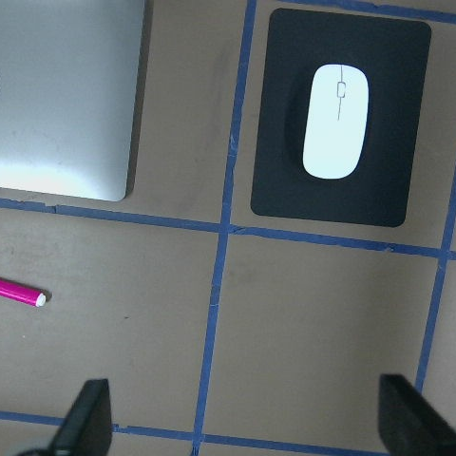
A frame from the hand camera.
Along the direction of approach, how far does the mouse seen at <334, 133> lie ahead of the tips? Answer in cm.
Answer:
About 29.0 centimetres, forward only.
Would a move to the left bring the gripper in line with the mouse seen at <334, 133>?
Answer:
No.
